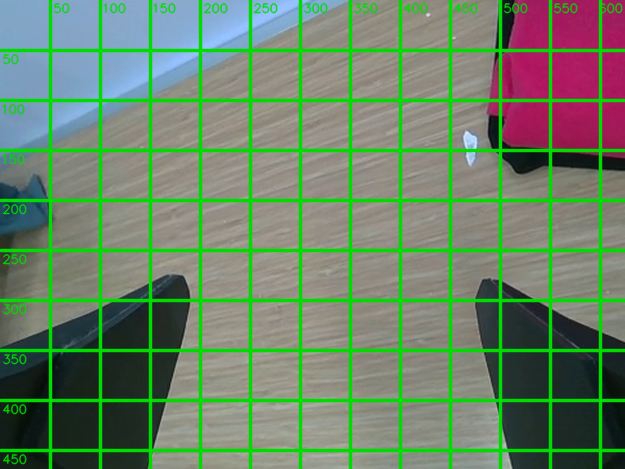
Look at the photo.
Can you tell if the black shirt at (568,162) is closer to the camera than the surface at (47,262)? yes
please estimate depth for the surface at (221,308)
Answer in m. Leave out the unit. 0.469
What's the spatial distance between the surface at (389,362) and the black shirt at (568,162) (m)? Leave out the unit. 0.190
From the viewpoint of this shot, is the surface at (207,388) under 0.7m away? yes
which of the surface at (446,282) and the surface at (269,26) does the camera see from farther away surface at (269,26)
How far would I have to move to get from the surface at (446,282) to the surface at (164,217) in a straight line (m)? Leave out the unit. 0.312
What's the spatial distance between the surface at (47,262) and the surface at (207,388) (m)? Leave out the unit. 0.308
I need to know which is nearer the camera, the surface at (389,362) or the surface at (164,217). surface at (389,362)
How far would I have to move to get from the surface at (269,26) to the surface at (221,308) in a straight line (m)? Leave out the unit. 0.294
